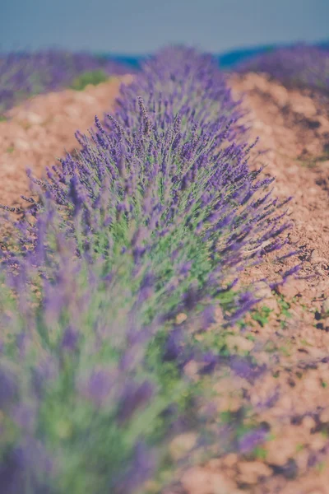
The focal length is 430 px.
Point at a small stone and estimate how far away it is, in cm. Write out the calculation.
Position in the image: (183, 445)
Opposite edges: (171, 456), (194, 433)
Apparent span = √((194 − 171)² + (456 − 433)²) = 33 px
Actual span ≈ 5.7 cm
Depth = focal length × actual span / apparent span = 430 × 5.7 / 33 = 74.3 cm
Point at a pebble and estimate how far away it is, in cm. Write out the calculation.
Position in the image: (252, 471)
Opposite edges: (239, 473), (271, 469)
Apparent span = √((271 − 239)² + (473 − 469)²) = 32 px
Actual span ≈ 5.8 cm
Depth = focal length × actual span / apparent span = 430 × 5.8 / 32 = 77.9 cm
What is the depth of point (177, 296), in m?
0.937
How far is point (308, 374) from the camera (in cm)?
93.6
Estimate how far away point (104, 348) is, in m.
0.776
